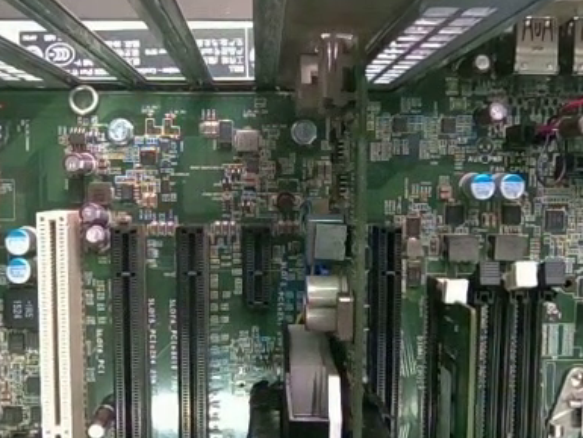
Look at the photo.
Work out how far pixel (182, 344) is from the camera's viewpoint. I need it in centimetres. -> 19.2 cm
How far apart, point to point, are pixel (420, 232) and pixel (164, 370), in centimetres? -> 9.4 cm
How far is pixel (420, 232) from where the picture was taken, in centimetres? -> 19.5 cm
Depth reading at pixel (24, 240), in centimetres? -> 18.1 cm
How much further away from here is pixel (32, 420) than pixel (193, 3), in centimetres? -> 9.0 cm
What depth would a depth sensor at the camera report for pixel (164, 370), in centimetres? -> 19.2 cm
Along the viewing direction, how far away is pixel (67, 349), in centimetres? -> 18.0 cm
